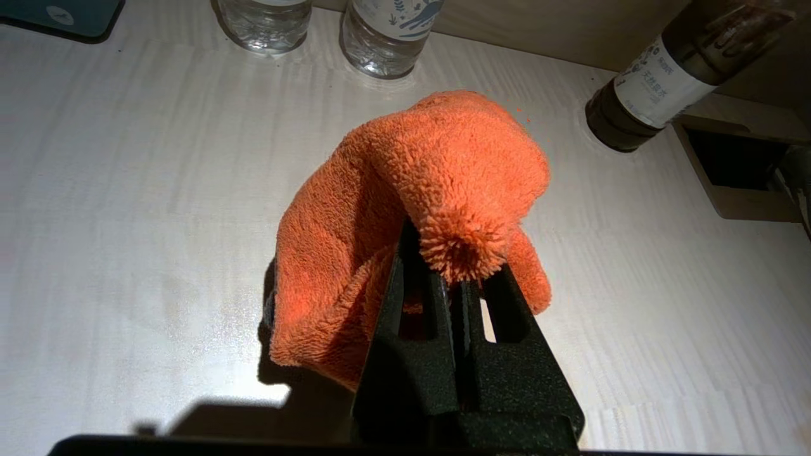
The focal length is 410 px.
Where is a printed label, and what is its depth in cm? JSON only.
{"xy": [657, 89], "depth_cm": 32.7}
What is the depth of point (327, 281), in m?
0.137
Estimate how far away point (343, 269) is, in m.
0.135
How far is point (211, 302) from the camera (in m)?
0.213
